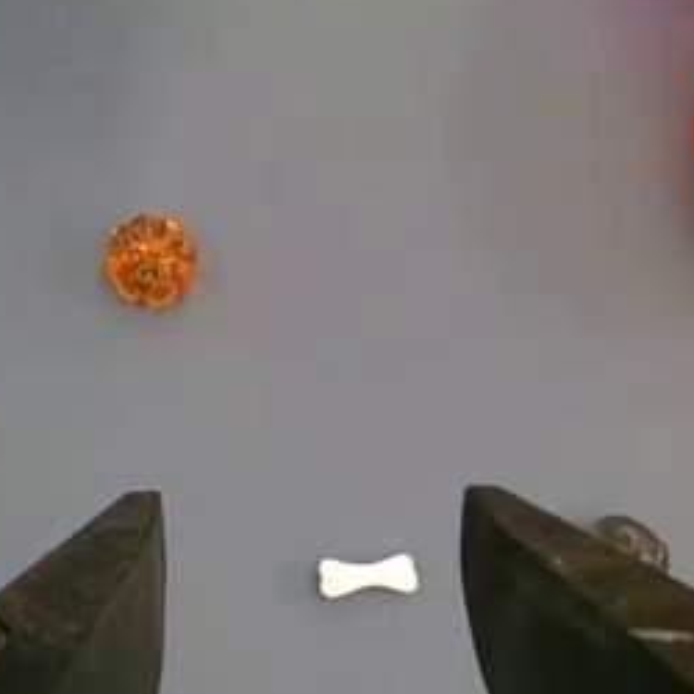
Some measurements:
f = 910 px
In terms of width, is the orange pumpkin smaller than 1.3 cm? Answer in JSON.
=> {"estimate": false}
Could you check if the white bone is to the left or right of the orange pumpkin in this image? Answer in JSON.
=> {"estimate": "right"}
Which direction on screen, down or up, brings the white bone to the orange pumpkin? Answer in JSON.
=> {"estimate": "up"}
